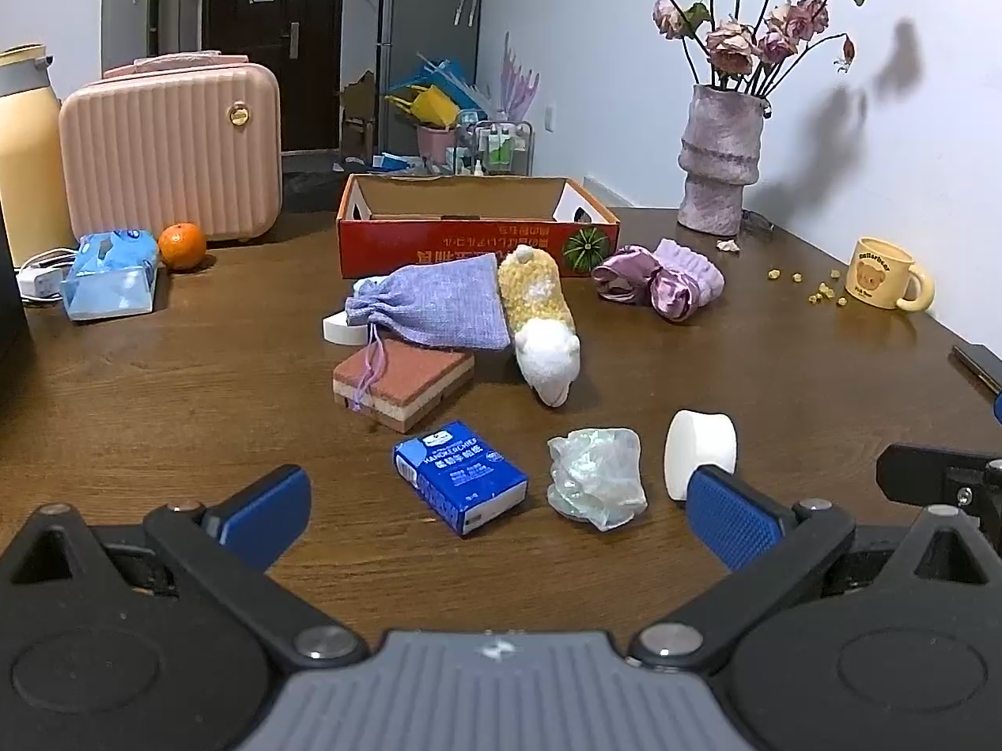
**If this photo were printed on clear film and viewed from the back, would the yellow mug be on the right or left of the yellow-and-white plush toy?**
Left

**Packing a shelf left to right in the order shown in the photo, does the yellow mug go in after or before the yellow-and-white plush toy?**
After

